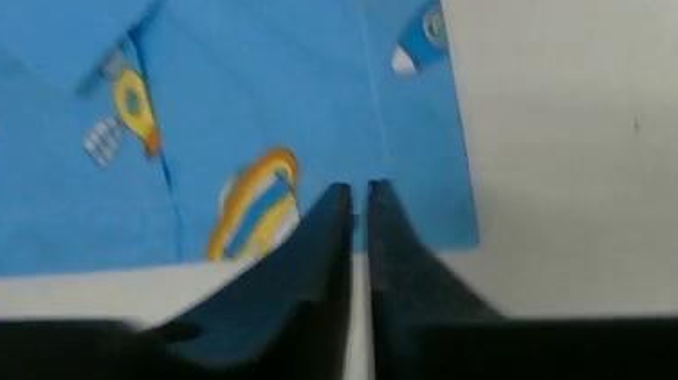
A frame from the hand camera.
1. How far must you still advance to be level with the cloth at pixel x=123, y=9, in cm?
12.6 cm
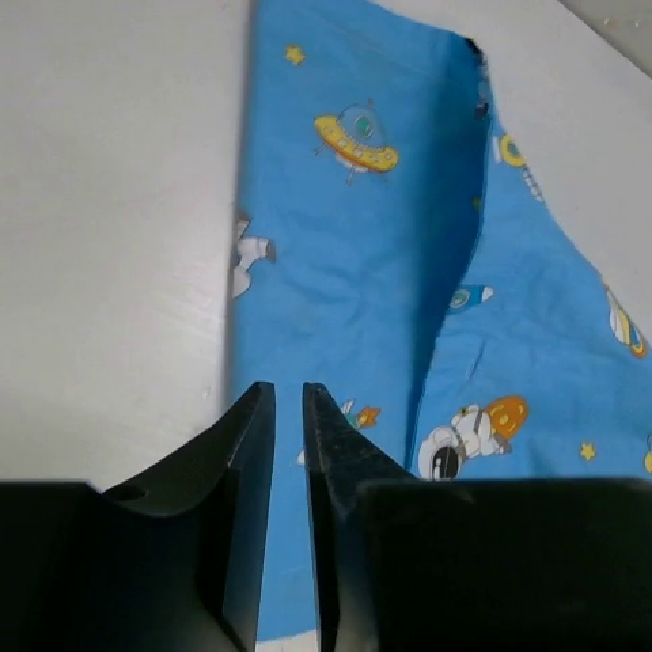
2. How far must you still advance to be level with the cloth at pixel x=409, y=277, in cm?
14.4 cm
